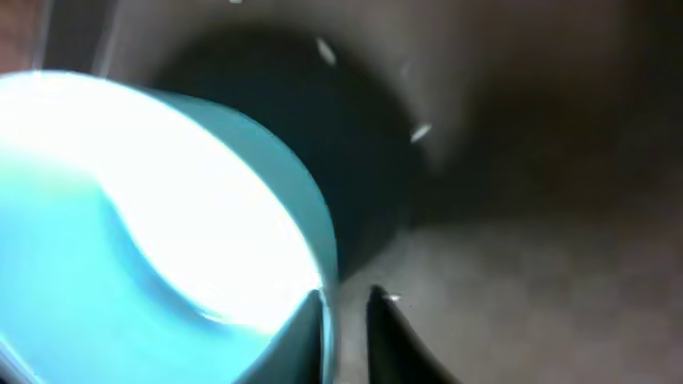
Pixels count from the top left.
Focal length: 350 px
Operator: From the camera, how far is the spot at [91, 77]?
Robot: 12.5 cm
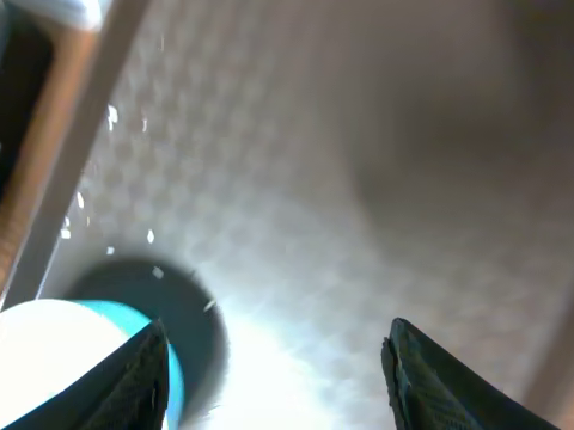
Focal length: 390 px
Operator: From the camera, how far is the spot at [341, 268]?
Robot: 21.2 cm
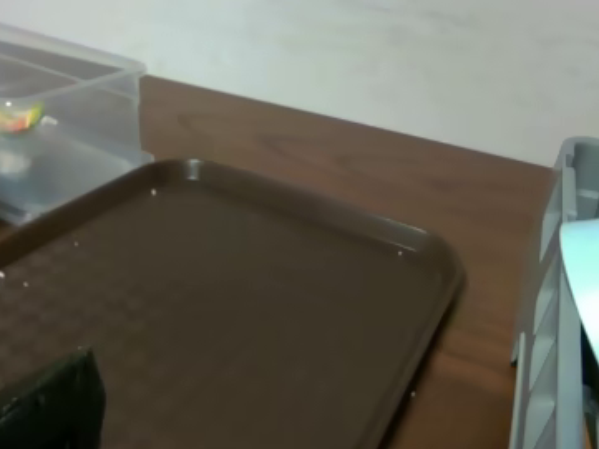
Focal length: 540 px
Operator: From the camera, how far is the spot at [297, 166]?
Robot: 55.0 cm
